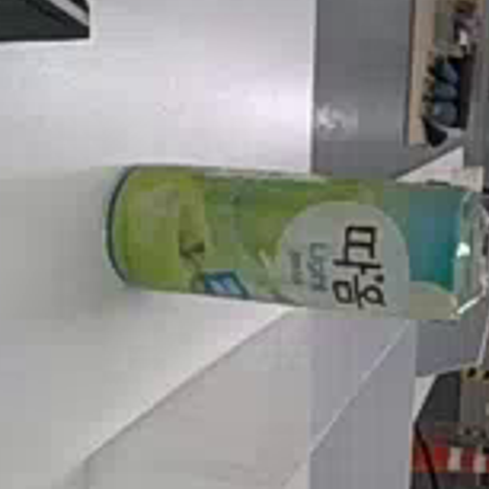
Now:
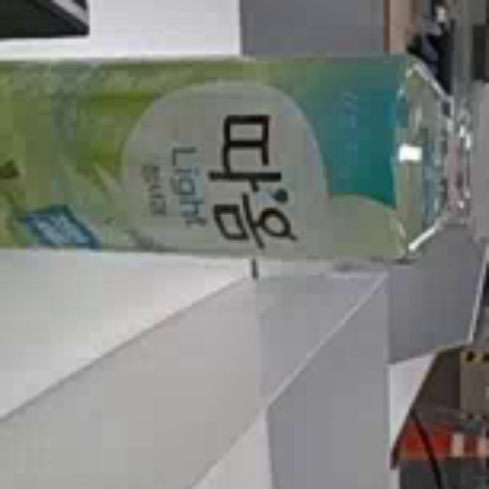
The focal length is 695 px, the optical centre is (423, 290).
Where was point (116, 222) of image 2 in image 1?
[266, 285]
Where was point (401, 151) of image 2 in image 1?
[459, 249]
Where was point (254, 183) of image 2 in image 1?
[362, 269]
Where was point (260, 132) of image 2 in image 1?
[369, 237]
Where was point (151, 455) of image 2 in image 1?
[268, 441]
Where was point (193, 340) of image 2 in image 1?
[274, 357]
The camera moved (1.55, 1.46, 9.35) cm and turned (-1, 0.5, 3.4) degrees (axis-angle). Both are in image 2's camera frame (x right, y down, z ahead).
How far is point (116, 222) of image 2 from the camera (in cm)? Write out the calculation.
In image 1: (266, 285)
Lens distortion: small
Corrected for the turn = (266, 285) rotated by (1, -0.5, -3.4) degrees = (259, 282)
Parallax in x = 259 - 116 = 143 px
Pixels from centre = 259 - 423 = -164 px
Depth = (focal length * move right - pixels from centre * move ahead) / parallax = (695 * 1.55 - (-164) * 9.35) / 143 = (1077.25 - (-1533.4)) / 143 = 2610.65 / 143 = 18.3 cm
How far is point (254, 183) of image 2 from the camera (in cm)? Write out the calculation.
In image 1: (362, 269)
Lens distortion: small
Corrected for the turn = (362, 269) rotated by (1, -0.5, -3.4) degrees = (354, 261)
Parallax in x = 354 - 254 = 100 px
Pixels from centre = 354 - 423 = -69 px
Depth = (focal length * move right - pixels from centre * move ahead) / parallax = (695 * 1.55 - (-69) * 9.35) / 100 = (1077.25 - (-645.15)) / 100 = 1722.4 / 100 = 17.2 cm
